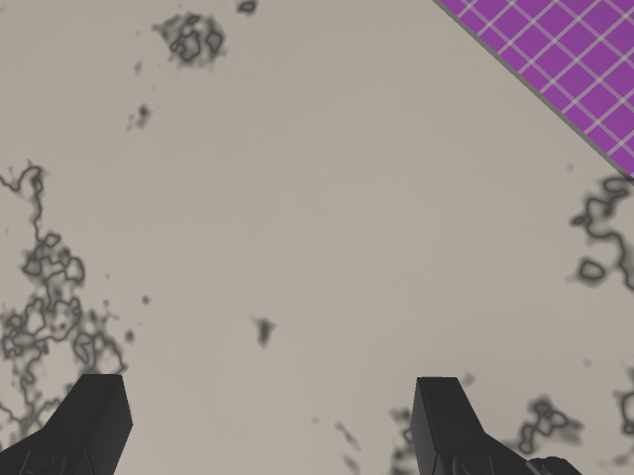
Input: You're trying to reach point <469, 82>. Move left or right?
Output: right
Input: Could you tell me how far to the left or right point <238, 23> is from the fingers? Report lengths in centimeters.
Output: left 1.3 centimeters
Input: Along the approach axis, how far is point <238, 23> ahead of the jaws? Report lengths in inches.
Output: about 3.0 inches
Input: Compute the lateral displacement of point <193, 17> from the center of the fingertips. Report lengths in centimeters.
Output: left 2.7 centimeters
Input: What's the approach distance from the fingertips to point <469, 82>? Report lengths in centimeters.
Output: about 4.8 centimeters
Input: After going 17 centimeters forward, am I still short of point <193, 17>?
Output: nope
